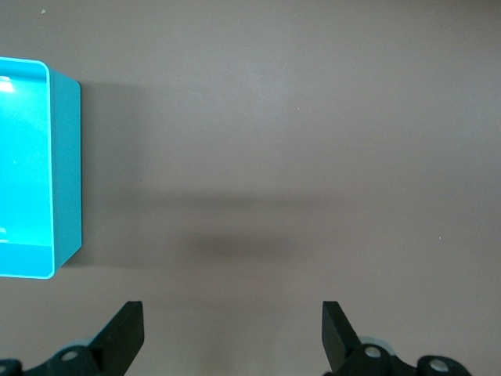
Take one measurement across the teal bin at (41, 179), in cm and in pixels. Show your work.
Real size ≈ 31.9 cm
Edge pixels: (40, 62), (40, 277)
Size in the image = 277 - 62 = 215 px
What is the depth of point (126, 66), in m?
0.507
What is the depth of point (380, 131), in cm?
54.4
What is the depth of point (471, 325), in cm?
63.0
